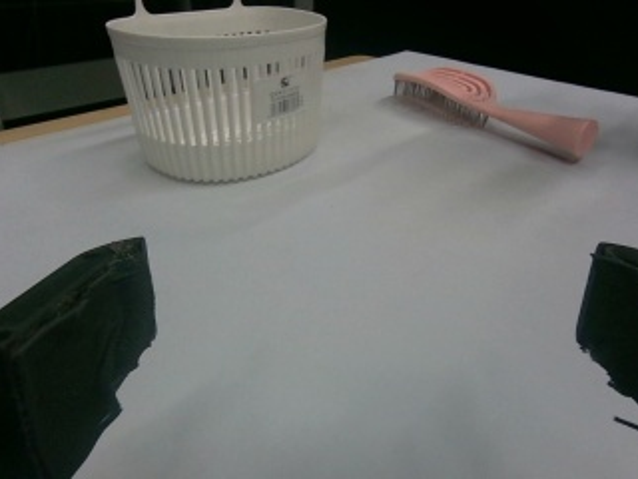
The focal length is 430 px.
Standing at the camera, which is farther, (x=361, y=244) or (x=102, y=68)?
(x=102, y=68)

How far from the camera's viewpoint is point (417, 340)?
200 millimetres

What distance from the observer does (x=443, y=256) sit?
255 millimetres

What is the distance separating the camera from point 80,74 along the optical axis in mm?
1595

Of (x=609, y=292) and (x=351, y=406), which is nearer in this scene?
(x=609, y=292)

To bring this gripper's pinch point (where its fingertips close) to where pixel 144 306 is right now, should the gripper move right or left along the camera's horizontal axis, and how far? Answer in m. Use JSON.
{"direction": "left", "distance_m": 0.044}

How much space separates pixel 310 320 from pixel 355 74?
46.8 centimetres

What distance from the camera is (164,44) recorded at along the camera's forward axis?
0.857 ft

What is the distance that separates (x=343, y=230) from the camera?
0.276m

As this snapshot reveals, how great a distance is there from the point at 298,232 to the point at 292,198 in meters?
0.044

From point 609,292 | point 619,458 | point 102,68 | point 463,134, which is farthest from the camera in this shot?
point 102,68

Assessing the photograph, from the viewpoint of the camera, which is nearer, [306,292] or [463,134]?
[306,292]

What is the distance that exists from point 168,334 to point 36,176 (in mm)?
213

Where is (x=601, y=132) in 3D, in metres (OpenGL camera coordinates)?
(0.285, 0.108, -0.429)

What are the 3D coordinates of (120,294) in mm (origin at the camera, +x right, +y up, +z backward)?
(-34, -9, -75)

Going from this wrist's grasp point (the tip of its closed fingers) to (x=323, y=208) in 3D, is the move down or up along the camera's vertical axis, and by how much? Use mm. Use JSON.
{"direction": "up", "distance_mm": 29}

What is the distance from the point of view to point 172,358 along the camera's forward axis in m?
0.189

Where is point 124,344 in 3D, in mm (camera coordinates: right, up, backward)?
(-34, -19, -77)

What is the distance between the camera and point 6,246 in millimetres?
254

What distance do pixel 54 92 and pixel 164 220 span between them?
5.312 ft

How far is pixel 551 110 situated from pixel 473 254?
32.0cm

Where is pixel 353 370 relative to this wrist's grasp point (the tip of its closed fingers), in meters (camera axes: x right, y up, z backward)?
(0.004, -0.049, -0.072)

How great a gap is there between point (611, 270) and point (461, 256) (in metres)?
0.187

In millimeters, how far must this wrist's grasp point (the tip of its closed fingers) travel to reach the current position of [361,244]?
150

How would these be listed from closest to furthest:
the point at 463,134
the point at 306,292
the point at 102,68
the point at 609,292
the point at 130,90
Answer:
1. the point at 609,292
2. the point at 306,292
3. the point at 130,90
4. the point at 463,134
5. the point at 102,68

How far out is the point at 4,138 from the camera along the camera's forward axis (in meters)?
0.401

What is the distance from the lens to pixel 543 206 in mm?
306
